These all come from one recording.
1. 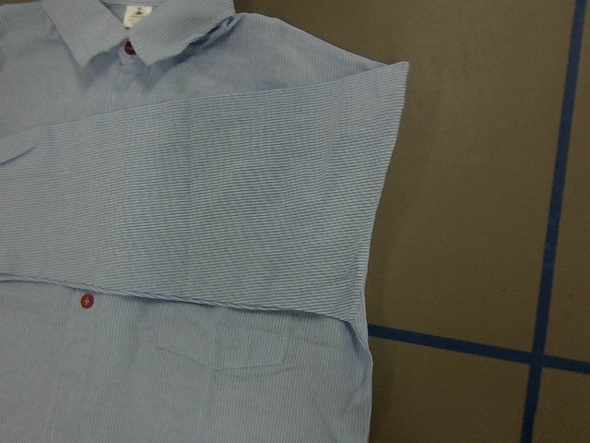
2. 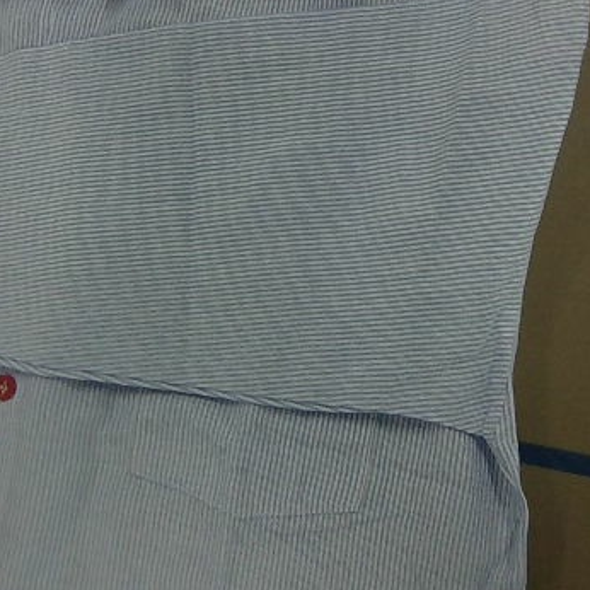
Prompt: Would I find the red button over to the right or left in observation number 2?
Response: left

